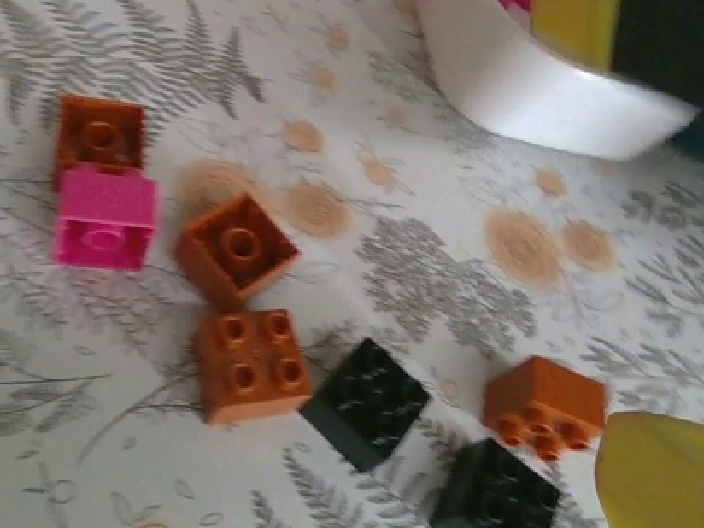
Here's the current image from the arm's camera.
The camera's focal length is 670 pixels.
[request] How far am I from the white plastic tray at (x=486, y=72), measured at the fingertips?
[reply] 27 cm
